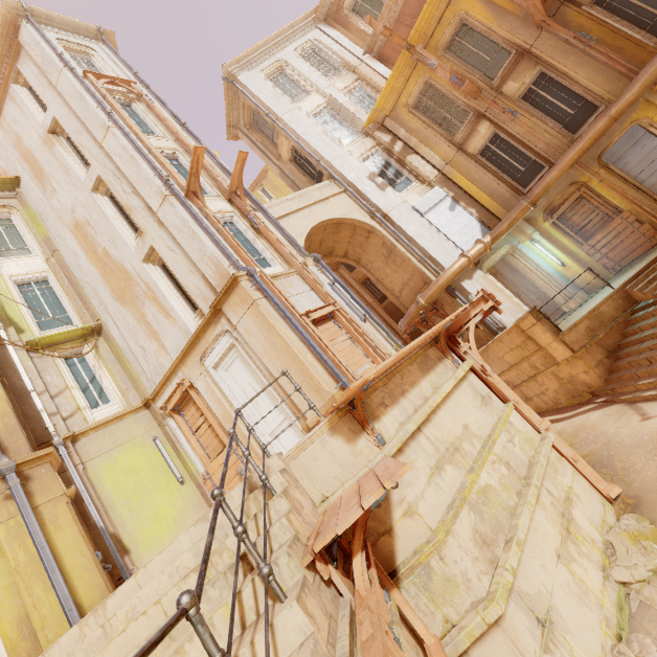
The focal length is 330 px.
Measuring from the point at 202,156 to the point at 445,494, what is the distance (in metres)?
10.9

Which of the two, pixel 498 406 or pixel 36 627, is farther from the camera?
pixel 498 406

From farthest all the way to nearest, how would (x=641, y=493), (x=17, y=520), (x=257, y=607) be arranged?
1. (x=641, y=493)
2. (x=17, y=520)
3. (x=257, y=607)

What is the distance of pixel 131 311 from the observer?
11.6 metres

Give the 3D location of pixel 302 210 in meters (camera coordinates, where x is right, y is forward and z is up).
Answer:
(-1.10, 14.32, 5.04)

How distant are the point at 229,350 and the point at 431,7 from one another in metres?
15.6

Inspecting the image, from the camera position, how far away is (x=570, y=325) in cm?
1063

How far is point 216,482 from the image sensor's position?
9.86m

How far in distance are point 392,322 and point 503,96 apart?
15.5 meters

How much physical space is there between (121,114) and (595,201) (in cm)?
1743

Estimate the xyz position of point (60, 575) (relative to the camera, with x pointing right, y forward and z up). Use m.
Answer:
(-4.22, 5.27, -3.89)

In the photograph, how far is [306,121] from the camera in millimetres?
16586

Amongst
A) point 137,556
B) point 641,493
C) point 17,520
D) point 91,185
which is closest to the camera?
point 17,520

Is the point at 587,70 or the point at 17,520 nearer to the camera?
the point at 17,520

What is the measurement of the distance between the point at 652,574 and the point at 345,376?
6.32 meters

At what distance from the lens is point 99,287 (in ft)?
40.5

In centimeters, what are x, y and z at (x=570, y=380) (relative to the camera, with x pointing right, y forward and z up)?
(798, 1106, -170)

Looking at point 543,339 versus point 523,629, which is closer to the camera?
point 523,629

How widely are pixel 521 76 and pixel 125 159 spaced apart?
1466 centimetres

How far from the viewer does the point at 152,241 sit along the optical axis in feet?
35.9

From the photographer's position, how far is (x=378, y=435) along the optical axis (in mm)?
5254

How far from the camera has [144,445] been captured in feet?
33.9

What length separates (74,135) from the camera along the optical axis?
41.1 ft
